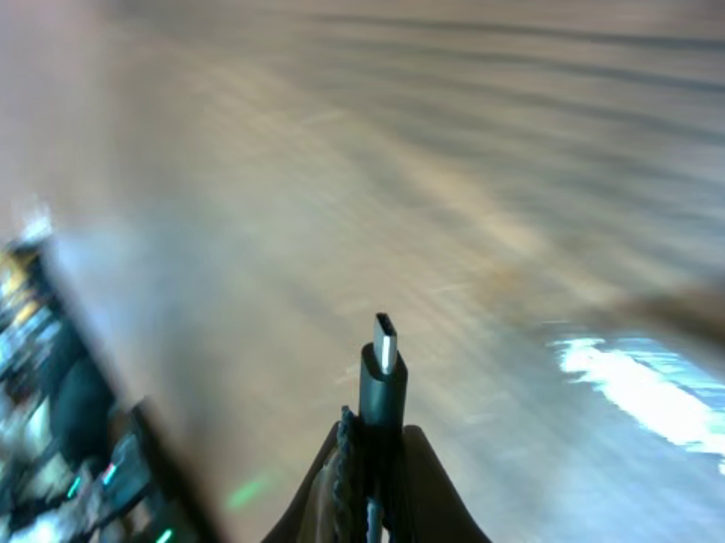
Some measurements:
* **measured depth of the point at 665,328:** 8.3cm
* **the point at 139,364 z-depth:** 36.0cm
* **depth reading for the point at 703,285:** 7.7cm
* **depth at the point at 624,101:** 7.8cm
* **3D dist the point at 384,297 to the point at 624,101:** 7.9cm
* **which nearer the point at 384,297 vs the point at 188,468:** the point at 384,297
* **the point at 230,291 depth estimate:** 21.1cm
* **distance from the point at 665,328 to the point at 230,291:** 16.8cm
